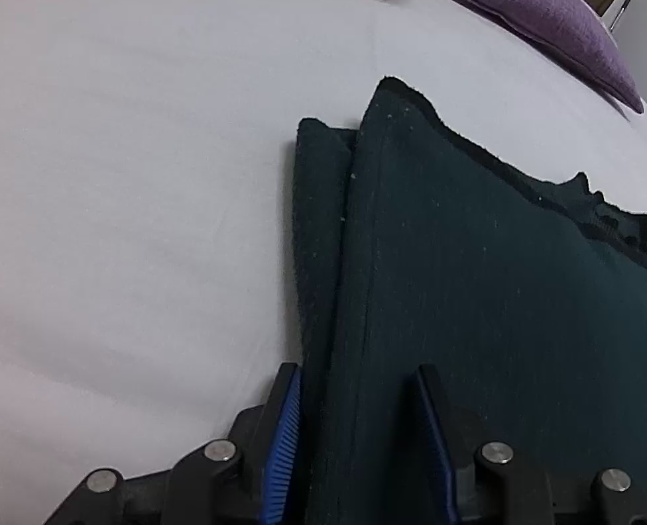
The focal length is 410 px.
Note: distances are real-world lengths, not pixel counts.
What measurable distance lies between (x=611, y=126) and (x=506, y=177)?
0.45 m

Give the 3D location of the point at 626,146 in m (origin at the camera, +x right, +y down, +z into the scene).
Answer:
(0.439, -0.175, 0.458)

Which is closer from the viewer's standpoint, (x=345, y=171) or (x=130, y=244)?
(x=130, y=244)

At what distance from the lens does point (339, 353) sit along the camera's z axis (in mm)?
125

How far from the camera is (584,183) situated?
27.0 cm

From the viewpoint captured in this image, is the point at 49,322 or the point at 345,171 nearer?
the point at 49,322

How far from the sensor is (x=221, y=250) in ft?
0.51

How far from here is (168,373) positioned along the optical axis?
0.12m

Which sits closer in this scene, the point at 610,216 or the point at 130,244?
the point at 130,244

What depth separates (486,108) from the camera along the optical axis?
0.32 m

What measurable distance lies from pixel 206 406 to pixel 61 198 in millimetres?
103

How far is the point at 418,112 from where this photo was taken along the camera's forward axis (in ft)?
0.69

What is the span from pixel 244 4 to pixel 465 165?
23.1cm

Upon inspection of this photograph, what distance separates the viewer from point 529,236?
0.647 ft

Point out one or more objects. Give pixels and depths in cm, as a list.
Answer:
- purple cushion (546,9): 52.2 cm
- white bed (56,181): 14.5 cm
- dark green garment (521,314): 16.6 cm

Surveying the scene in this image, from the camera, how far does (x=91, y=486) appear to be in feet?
0.21

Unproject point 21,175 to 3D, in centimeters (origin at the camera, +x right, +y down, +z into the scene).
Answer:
(-13.4, -3.8, 14.0)

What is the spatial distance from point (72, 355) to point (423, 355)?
12.1 centimetres
